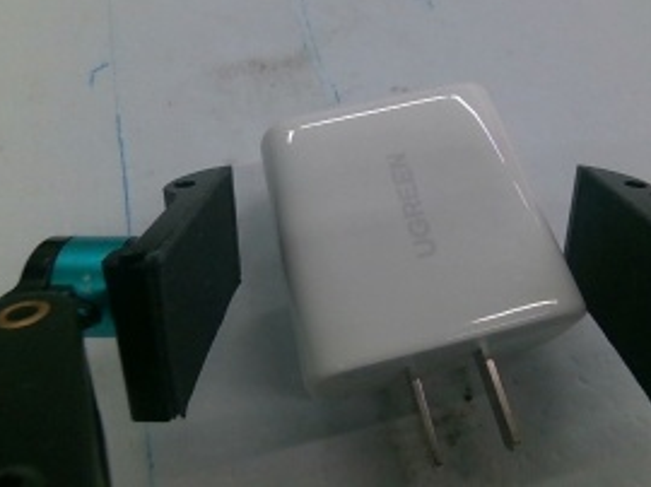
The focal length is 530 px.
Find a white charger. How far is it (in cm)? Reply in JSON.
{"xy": [430, 276], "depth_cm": 8.5}
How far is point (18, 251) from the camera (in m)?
0.120
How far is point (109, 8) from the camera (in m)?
0.158
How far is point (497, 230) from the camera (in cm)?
8.9
